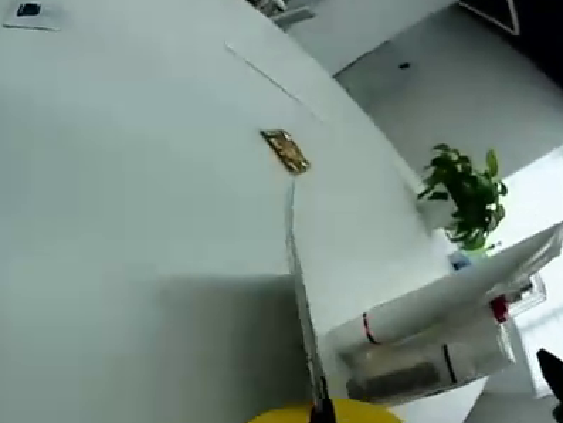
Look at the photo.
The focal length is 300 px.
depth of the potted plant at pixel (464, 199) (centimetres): 85.5
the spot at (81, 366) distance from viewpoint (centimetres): 8.9
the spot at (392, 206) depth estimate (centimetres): 63.8
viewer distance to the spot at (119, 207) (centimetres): 14.6
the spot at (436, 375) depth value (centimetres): 15.2
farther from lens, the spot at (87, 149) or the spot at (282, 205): spot at (282, 205)
